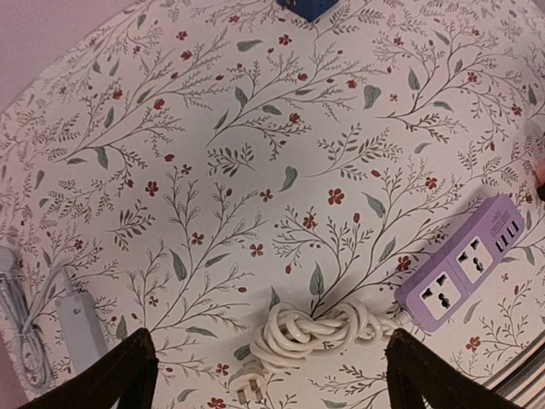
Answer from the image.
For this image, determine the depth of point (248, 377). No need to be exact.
22 cm
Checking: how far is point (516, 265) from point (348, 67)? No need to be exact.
30 cm
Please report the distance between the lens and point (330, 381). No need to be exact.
25 cm
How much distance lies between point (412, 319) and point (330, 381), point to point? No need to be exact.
10 cm
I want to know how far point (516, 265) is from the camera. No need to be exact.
24 cm
